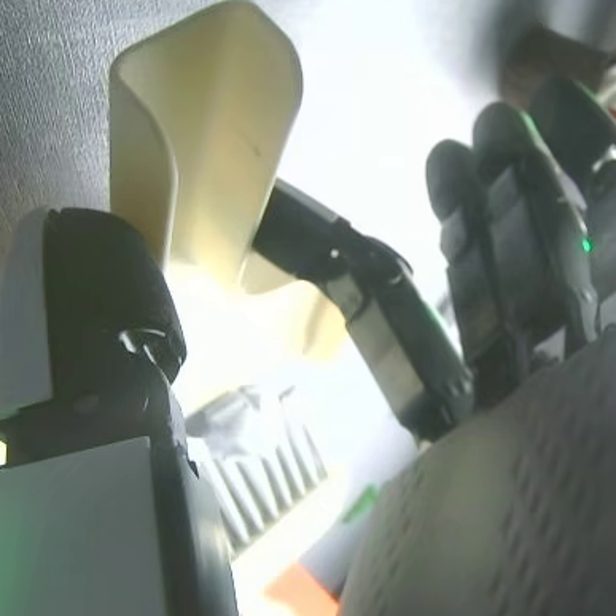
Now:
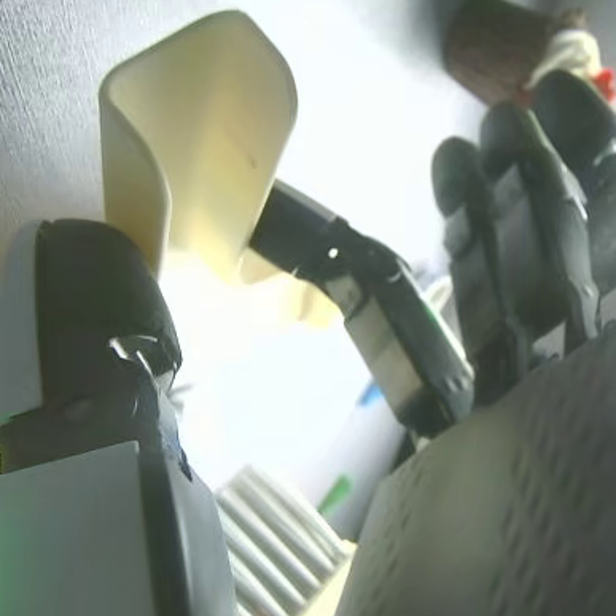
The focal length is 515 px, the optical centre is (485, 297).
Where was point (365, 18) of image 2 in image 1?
[436, 51]
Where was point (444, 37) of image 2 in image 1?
[502, 69]
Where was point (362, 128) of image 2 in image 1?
[423, 151]
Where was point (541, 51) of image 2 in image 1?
[596, 84]
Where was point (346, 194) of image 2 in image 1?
[403, 212]
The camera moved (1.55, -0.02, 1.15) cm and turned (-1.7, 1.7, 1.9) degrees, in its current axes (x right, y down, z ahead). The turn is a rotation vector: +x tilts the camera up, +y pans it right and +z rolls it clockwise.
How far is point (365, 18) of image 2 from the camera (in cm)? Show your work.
In image 1: (436, 51)
Lens distortion: small
Corrected for the turn = (436, 51) rotated by (1.7, -1.7, -1.9) degrees = (411, 33)
Parallax in x = 411 - 365 = 46 px
Pixels from centre = 411 - 485 = -74 px
Depth = (focal length × move right - pixels from centre × move ahead) / parallax = (515 × 1.55 - (-74) × 1.15) / 46 = (798.25 - (-85.1)) / 46 = 883.35 / 46 = 19.2 cm
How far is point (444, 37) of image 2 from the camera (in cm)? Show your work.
In image 1: (502, 69)
Lens distortion: small
Corrected for the turn = (502, 69) rotated by (1.7, -1.7, -1.9) degrees = (479, 50)
Parallax in x = 479 - 444 = 35 px
Pixels from centre = 479 - 485 = -6 px
Depth = (focal length × move right - pixels from centre × move ahead) / parallax = (515 × 1.55 - (-6) × 1.15) / 35 = (798.25 - (-6.9)) / 35 = 805.15 / 35 = 23.0 cm
